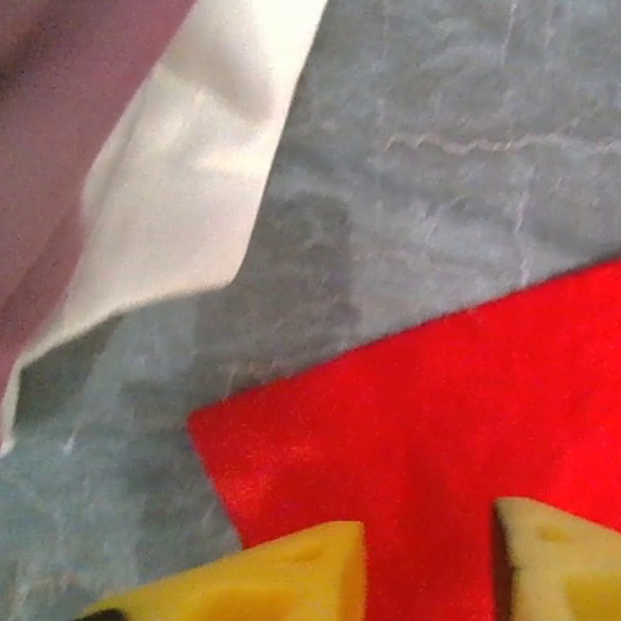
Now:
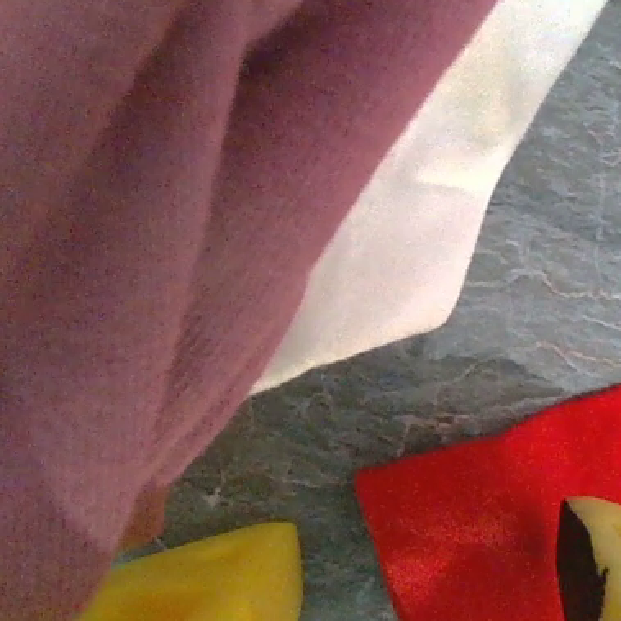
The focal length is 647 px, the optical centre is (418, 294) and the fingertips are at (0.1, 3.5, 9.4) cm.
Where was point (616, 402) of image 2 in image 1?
[408, 343]
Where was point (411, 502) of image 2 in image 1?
[239, 437]
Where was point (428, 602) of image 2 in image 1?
[259, 513]
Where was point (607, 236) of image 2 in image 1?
[386, 207]
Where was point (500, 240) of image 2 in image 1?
[293, 217]
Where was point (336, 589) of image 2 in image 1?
[184, 515]
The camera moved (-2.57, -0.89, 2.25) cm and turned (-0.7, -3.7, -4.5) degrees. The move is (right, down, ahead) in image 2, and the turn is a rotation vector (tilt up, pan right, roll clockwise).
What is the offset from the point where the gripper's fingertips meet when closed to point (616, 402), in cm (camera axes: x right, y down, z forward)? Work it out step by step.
Same point in image 1: (408, 343)
Lens distortion: small
Without the rotation = (408, 343) rotated by (0.7, 3.7, 4.5) degrees = (446, 336)
Parallax in x = 446 − 616 = -170 px
Pixels from centre = 446 − 418 = 28 px
Depth = (focal length × move right − pixels from centre × move ahead) / parallax = (647 × (-2.57) − 28 × 2.25) / (-170) = (-1662.79 − 63) / (-170) = -1725.79 / (-170) = 10.2 cm
Right of the camera = (x − centre x) × depth / focal length = (616 − 418) × 10.2 / 647 = 3.1 cm
Down from the camera = (y − centre y) × depth / focal length = (402 − 294) × 10.2 / 647 = 1.7 cm
From the fingertips = (right, down, depth) − fingertips = (3.1, 1.7, 10.2) − (0.1, 3.5, 9.4) = (3.0, -1.8, 0.8) cm
Would closing now pinch that exact spot? maybe
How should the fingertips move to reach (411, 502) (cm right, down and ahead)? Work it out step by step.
Same point in image 1: (239, 437)
Lens distortion: small
Without the rotation = (239, 437) rotated by (0.7, 3.7, 4.5) degrees = (274, 414)
Parallax in x = 274 − 411 = -137 px
Pixels from centre = 274 − 418 = -144 px
Depth = (focal length × move right − pixels from centre × move ahead) / parallax = (647 × (-2.57) − (-144) × 2.25) / (-137) = (-1662.79 − (-324)) / (-137) = -1338.79 / (-137) = 9.8 cm
Right of the camera = (x − centre x) × depth / focal length = (411 − 418) × 9.8 / 647 = -0.1 cm
Down from the camera = (y − centre y) × depth / focal length = (502 − 294) × 9.8 / 647 = 3.2 cm
From the fingertips = (right, down, depth) − fingertips = (-0.1, 3.2, 9.8) − (0.1, 3.5, 9.4) = (-0.2, -0.3, 0.4) cm
Would closing now pinch that exact spot? maybe
